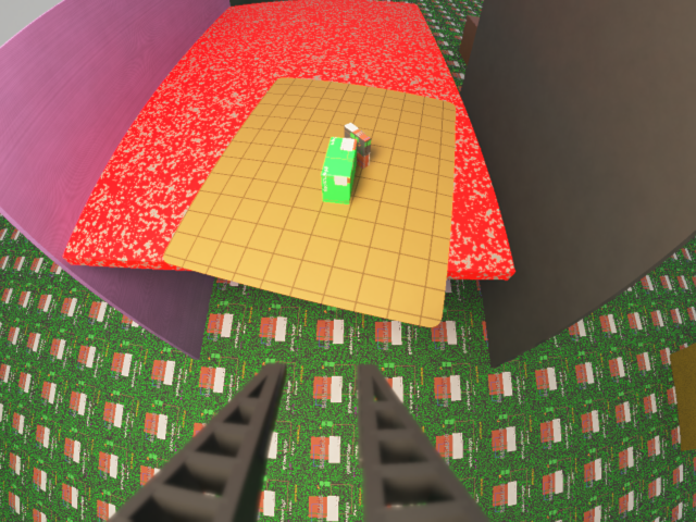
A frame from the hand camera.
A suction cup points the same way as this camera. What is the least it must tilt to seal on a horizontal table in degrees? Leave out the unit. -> 29
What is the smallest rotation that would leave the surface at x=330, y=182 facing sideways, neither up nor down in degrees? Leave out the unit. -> 0
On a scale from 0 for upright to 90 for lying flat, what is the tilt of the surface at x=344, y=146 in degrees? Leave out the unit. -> 90
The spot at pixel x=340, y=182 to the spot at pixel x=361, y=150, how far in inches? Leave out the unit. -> 3
